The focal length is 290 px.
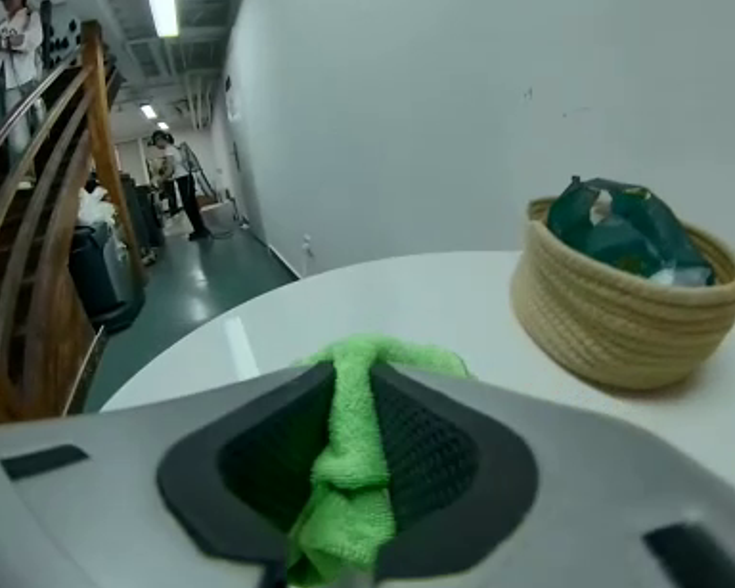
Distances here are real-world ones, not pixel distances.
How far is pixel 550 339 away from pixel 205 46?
4175mm

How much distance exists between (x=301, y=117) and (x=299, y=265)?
964 mm

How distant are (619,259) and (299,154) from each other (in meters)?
1.346

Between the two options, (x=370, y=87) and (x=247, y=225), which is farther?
(x=247, y=225)

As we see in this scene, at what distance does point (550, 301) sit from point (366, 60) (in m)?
0.759

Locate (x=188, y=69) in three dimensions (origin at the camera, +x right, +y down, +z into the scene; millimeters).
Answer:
(-2459, -2903, 2707)

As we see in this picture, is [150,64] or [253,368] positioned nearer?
[253,368]

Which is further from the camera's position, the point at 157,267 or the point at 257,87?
the point at 157,267

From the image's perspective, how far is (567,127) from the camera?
32.0cm

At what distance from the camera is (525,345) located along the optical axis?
0.726 ft

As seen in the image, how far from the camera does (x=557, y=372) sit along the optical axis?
0.192m

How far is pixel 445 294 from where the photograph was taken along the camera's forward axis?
1.006 ft

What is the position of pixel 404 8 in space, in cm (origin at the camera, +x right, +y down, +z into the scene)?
(9.2, -60.2, 42.8)

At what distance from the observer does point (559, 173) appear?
14.31 inches

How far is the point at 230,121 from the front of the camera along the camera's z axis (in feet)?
8.746

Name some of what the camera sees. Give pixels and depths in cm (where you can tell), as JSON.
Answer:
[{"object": "tabletop", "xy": [502, 374], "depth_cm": 20.2}, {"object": "cloth", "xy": [353, 466]}]

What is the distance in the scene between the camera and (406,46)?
48.1 centimetres

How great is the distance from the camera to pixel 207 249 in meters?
2.951
